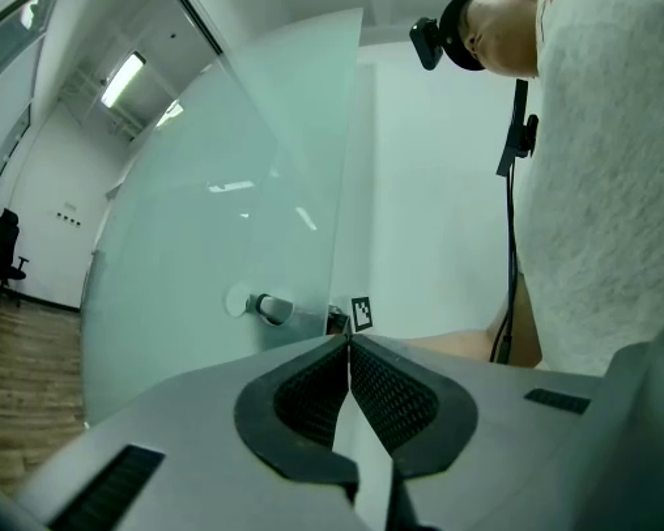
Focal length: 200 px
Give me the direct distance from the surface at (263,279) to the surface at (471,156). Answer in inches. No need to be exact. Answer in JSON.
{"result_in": 29}
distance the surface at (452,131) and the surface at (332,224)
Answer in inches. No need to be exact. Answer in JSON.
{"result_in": 20}
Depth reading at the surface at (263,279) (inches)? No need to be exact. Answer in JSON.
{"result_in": 23}
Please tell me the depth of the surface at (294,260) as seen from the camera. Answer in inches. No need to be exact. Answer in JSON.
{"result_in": 23}
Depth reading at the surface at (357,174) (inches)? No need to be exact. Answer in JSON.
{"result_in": 22}
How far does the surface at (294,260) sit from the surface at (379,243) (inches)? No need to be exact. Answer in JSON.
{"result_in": 10}
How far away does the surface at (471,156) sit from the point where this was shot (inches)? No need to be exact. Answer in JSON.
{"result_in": 18}
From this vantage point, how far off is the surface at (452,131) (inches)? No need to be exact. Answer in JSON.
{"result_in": 19}
